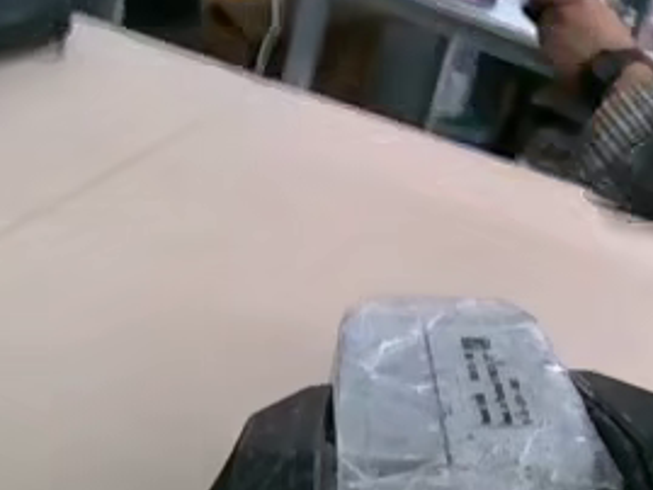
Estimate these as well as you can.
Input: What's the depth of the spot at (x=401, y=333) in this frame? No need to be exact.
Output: 4 inches
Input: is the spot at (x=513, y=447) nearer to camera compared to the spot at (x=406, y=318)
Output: yes
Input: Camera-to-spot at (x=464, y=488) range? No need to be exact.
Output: 3 inches
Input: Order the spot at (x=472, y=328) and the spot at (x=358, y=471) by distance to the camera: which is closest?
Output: the spot at (x=358, y=471)
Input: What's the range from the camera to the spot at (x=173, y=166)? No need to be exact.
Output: 20 inches
